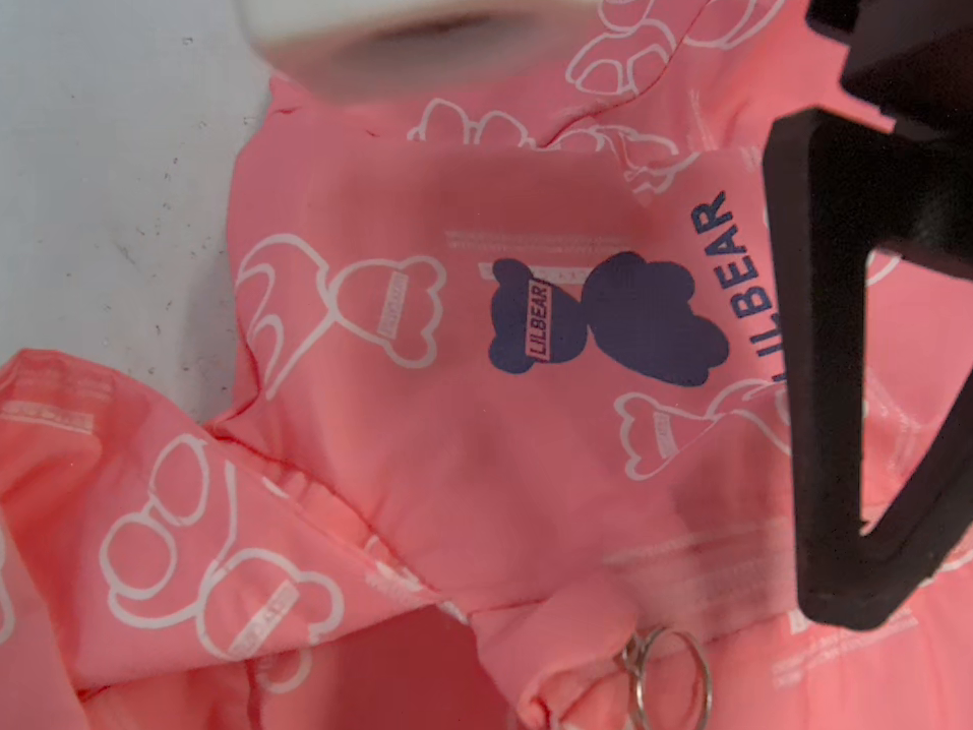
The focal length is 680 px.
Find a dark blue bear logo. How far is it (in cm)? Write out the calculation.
Location: (635, 315)
Edge pixels: (491, 307), (714, 323)
Apparent size = √((714 - 491)² + (323 - 307)²) = 224 px
Physical size ≈ 6.6 cm
Depth = focal length × physical size / apparent size = 680 × 6.6 / 224 = 20.0 cm
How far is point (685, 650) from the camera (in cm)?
15.7
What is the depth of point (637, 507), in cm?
17.3
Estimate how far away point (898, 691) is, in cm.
16.7
